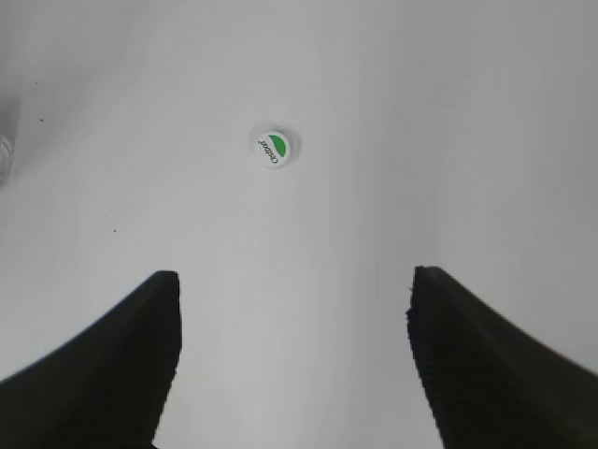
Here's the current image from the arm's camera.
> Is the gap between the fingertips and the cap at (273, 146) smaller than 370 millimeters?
Yes.
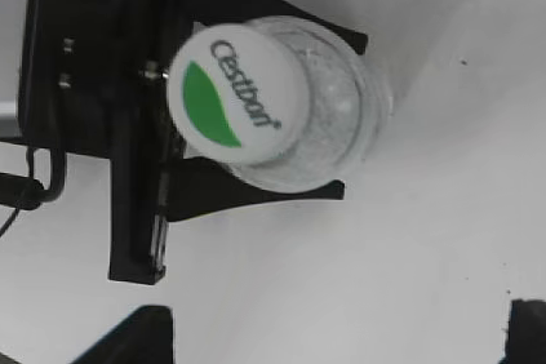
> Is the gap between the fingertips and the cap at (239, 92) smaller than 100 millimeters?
Yes.
